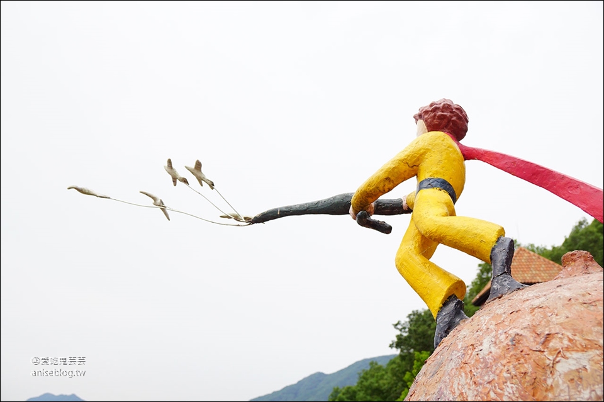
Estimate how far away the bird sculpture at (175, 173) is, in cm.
369.5
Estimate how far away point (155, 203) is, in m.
3.75
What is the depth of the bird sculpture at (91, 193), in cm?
354.2
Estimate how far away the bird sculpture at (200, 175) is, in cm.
363.7
